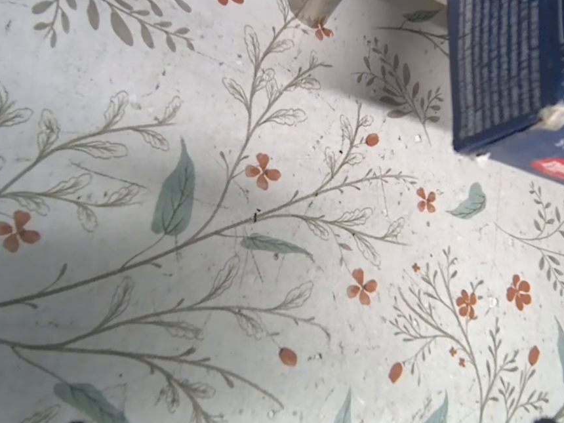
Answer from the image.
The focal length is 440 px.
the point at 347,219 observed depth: 8 inches
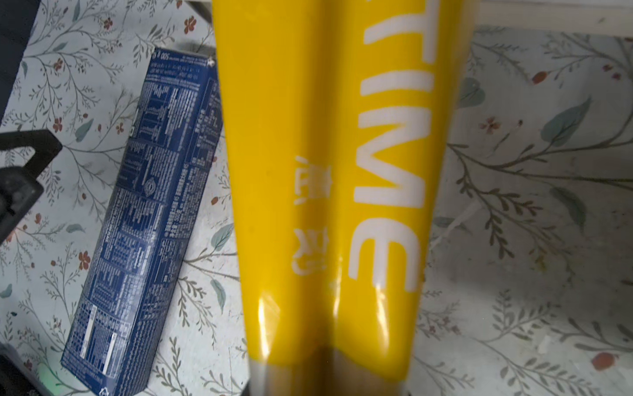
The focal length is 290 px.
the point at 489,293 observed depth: 7 inches
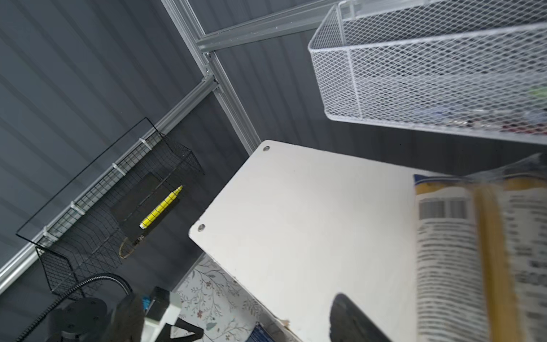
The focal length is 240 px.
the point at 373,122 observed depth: 14 inches
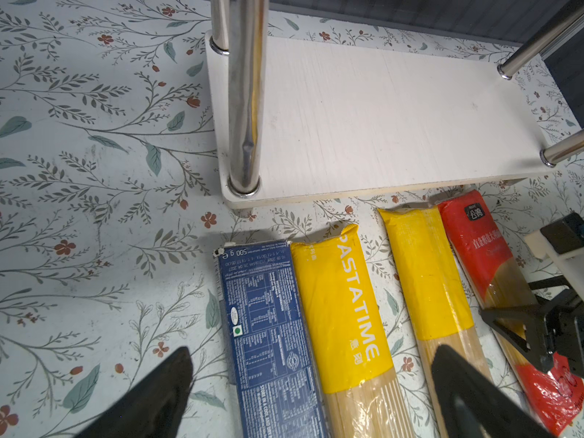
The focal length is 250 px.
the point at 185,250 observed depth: 11 inches
